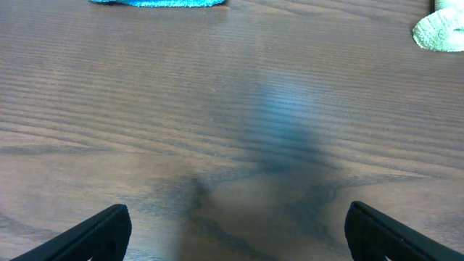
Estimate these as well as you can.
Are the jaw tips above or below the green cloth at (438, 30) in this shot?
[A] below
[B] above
A
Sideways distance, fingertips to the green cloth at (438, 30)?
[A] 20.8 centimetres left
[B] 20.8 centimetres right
B
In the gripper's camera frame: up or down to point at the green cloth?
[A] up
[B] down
A
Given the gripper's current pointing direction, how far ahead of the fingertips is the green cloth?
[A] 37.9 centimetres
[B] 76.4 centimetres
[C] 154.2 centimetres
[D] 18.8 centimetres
D
